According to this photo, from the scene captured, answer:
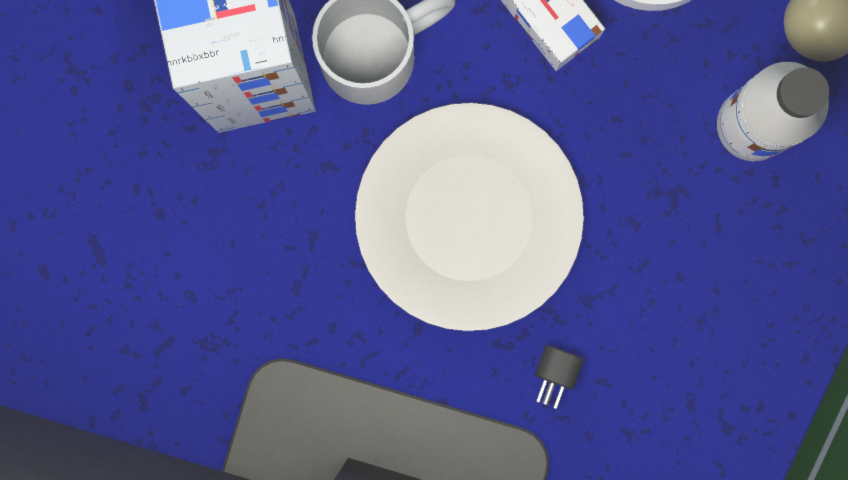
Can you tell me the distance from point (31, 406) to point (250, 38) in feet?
1.184

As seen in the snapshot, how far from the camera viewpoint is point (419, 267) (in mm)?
1211

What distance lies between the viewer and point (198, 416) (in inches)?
47.72

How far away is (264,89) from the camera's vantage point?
1.080 meters

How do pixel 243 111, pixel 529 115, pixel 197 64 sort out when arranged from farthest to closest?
pixel 529 115 > pixel 243 111 > pixel 197 64

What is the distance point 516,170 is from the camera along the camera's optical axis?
3.991 ft

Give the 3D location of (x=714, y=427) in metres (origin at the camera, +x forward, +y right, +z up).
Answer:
(1.211, 0.206, -0.133)

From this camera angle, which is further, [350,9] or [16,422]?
[350,9]

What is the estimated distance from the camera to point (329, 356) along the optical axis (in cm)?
121.4

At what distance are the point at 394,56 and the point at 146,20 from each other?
0.180 metres

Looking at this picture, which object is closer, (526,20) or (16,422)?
(16,422)

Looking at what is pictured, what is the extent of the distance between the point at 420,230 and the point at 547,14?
17.6cm

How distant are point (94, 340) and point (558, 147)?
35.6 cm

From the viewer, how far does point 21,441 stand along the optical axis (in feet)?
3.219

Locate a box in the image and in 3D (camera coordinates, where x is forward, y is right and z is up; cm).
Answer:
[236,60], at (100.4, -11.0, 10.5)

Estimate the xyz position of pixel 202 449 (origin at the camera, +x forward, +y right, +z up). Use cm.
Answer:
(121.1, -15.7, -14.8)

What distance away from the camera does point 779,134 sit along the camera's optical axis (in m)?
1.099

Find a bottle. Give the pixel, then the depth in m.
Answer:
(773, 111), 1.085 m

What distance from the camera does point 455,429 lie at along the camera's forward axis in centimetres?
120.1
